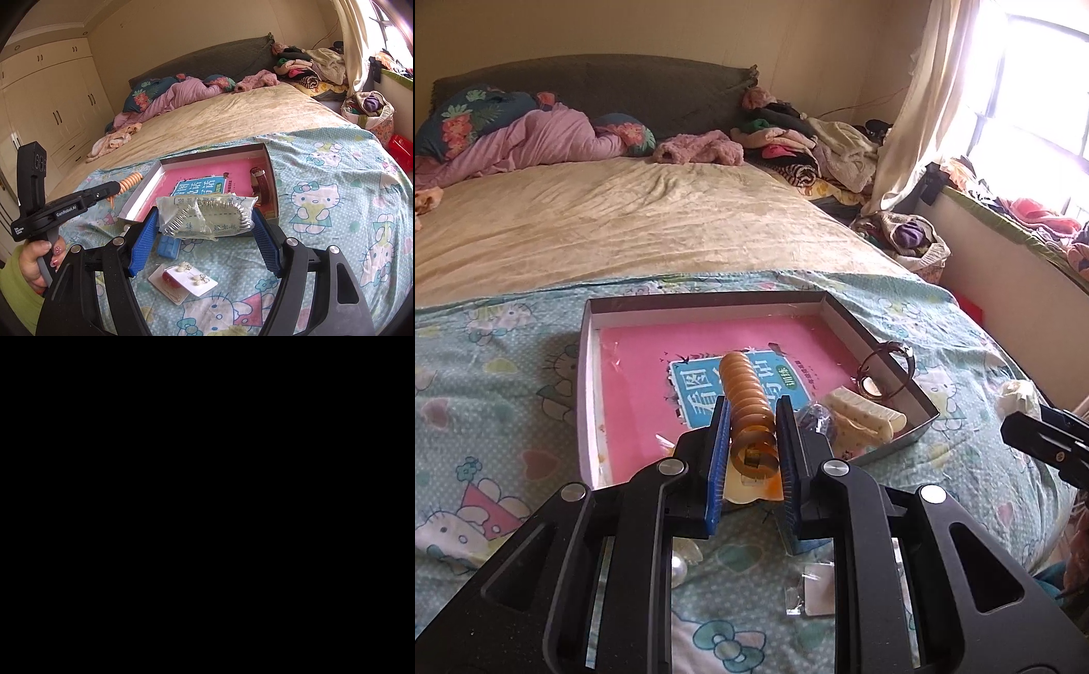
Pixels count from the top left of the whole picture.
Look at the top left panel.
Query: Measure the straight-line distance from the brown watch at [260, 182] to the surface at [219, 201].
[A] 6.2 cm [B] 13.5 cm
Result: [B]
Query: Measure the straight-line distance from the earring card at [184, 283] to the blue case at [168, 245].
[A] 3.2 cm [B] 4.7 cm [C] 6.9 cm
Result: [C]
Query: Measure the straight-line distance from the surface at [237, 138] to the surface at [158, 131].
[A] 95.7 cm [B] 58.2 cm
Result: [B]
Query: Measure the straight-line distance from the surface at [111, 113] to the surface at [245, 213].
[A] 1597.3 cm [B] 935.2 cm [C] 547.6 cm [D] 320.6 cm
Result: [D]
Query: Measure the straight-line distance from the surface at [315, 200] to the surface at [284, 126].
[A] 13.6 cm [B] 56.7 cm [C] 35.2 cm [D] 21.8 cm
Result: [C]
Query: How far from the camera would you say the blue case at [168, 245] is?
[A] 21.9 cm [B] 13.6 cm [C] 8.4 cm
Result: [A]
